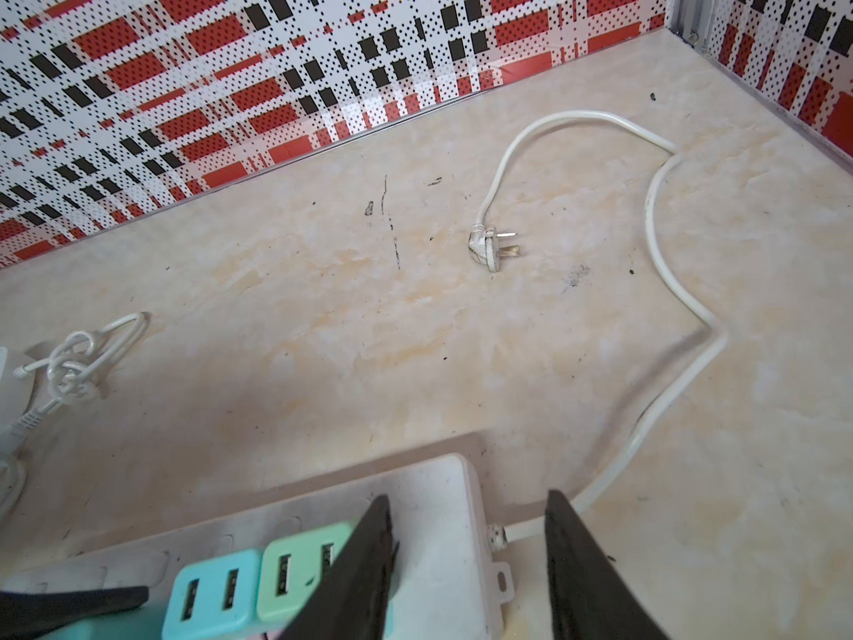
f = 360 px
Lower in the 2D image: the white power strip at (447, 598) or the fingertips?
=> The white power strip at (447, 598) is lower in the 2D image.
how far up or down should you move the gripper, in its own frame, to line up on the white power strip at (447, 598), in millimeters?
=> Go 91 millimeters down.
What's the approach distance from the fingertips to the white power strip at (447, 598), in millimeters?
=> Around 29 millimeters to go.
